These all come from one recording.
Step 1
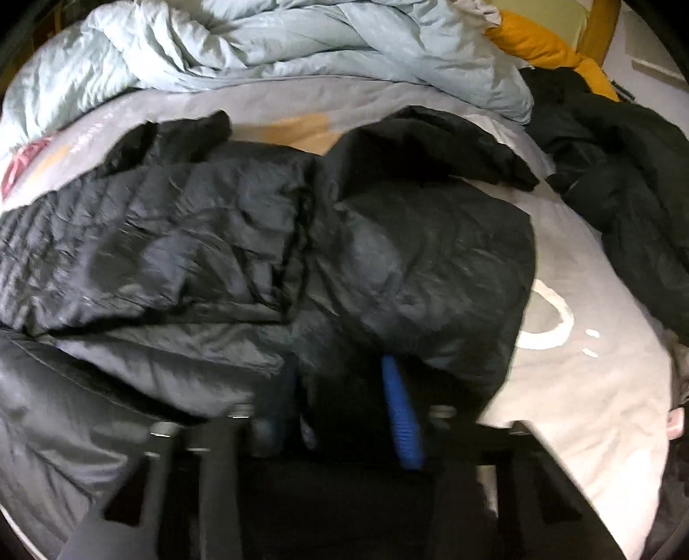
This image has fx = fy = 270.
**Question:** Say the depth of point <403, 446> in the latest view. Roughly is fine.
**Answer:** 3 inches

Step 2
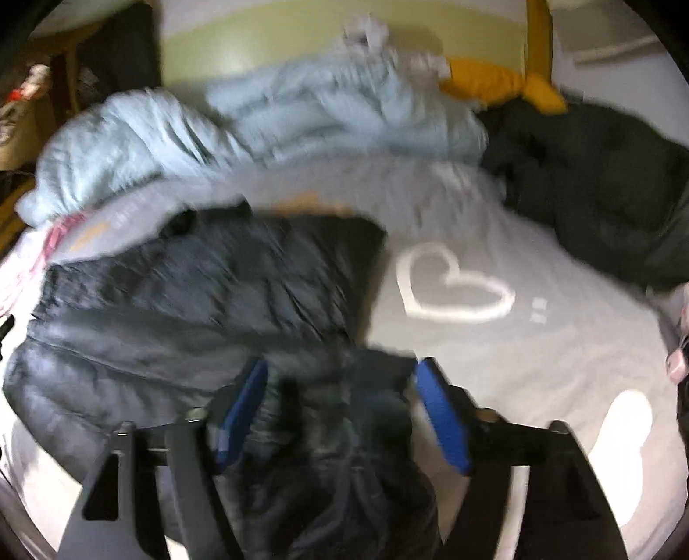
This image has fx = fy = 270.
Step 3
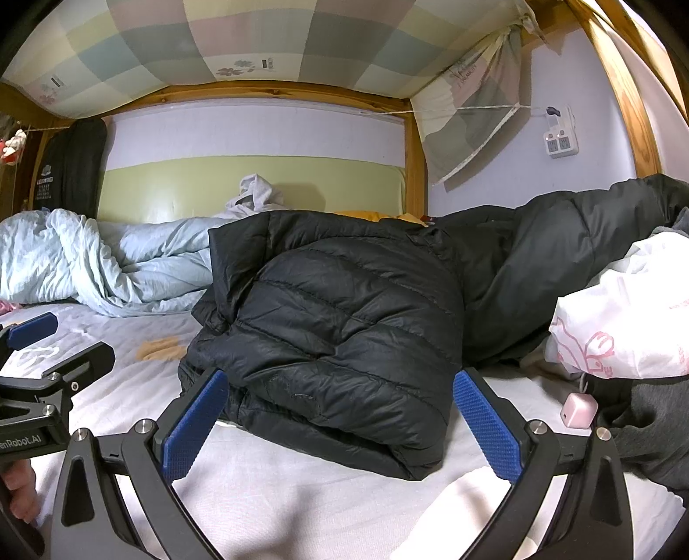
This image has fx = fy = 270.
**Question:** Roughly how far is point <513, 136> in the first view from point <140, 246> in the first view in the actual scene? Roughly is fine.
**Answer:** 21 inches

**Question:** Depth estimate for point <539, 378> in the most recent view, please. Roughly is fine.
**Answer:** 11 inches

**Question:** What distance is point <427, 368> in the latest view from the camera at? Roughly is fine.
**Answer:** 7 inches

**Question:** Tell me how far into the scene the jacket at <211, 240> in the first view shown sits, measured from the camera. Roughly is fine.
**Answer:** 5 inches

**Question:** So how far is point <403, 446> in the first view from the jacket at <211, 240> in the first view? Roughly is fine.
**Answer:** 5 inches

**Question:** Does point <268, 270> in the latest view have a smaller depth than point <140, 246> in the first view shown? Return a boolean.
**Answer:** false

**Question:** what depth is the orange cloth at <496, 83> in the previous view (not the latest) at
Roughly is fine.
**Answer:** 22 inches

